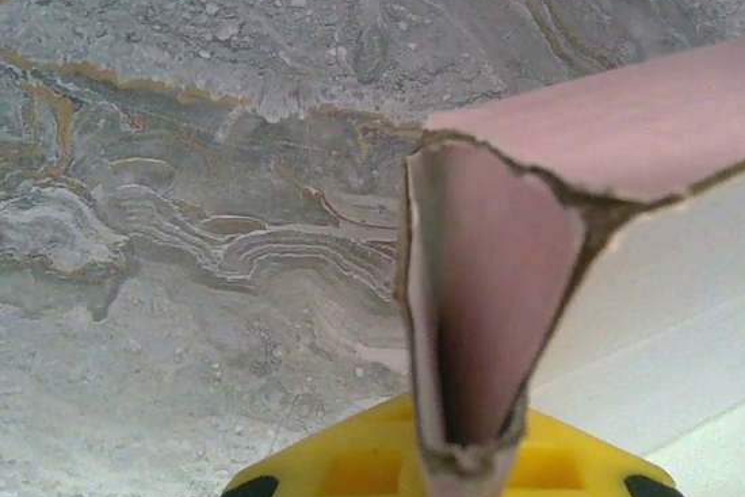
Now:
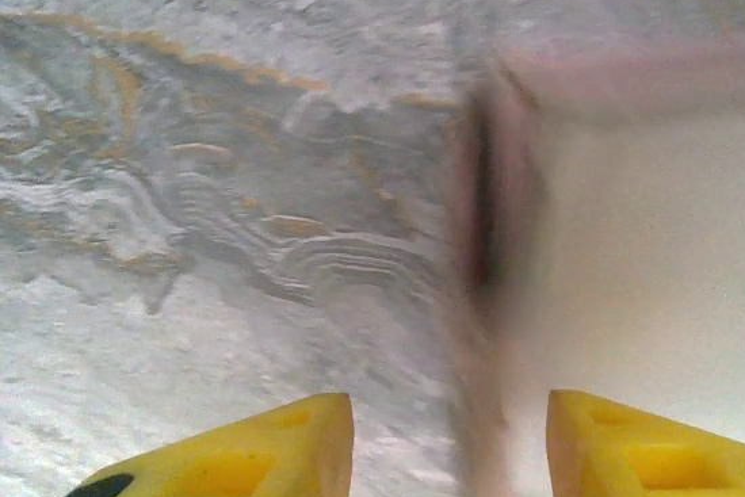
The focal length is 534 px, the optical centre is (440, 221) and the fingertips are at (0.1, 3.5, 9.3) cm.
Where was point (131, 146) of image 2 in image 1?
[70, 165]
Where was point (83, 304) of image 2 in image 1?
[24, 319]
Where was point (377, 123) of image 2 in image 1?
[298, 130]
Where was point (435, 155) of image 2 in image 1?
[349, 153]
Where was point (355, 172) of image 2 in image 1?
[283, 173]
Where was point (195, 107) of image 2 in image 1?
[132, 126]
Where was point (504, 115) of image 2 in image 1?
[401, 117]
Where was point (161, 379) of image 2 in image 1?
[110, 383]
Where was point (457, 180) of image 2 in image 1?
[369, 173]
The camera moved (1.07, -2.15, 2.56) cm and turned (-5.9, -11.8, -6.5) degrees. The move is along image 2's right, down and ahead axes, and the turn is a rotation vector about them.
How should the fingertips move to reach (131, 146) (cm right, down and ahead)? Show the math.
Match in image 1: (70, 165)
Lens distortion: small
With the camera's turn undone = (70, 165) rotated by (5.9, 11.8, 6.5) degrees = (220, 85)
Shift in x = 220 - 131 = 89 px
Pixels from centre = 220 - 440 = -220 px
Depth = (focal length * move right - pixels from centre * move ahead) / shift = (534 * 1.07 - (-220) * 2.56) / 89 = (571.38 - (-563.2)) / 89 = 1134.58 / 89 = 12.7 cm
Right of the camera = (x - centre x) * depth / focal length = (131 - 440) * 12.7 / 534 = -7.3 cm
Down from the camera = (y - centre y) * depth / focal length = (146 - 221) * 12.7 / 534 = -1.8 cm
Offset = (right, down, depth) - fingertips = (-7.3, -1.8, 12.7) - (0.1, 3.5, 9.3) = (-7.4, -5.3, 3.4) cm
Between the fingers? no
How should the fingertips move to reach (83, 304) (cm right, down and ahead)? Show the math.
Match in image 1: (24, 319)
Lens distortion: small
With the camera's turn undone = (24, 319) rotated by (5.9, 11.8, 6.5) degrees = (177, 219)
Shift in x = 177 - 83 = 94 px
Pixels from centre = 177 - 440 = -263 px
Depth = (focal length * move right - pixels from centre * move ahead) / shift = (534 * 1.07 - (-263) * 2.56) / 94 = (571.38 - (-673.28)) / 94 = 1244.66 / 94 = 13.2 cm
Right of the camera ≈ -9.0 cm
Down from the camera ≈ 2.1 cm
Offset = (right, down, depth) - fingertips = (-9.0, 2.1, 13.2) - (0.1, 3.5, 9.3) = (-9.1, -1.4, 3.9) cm
Between the fingers? no
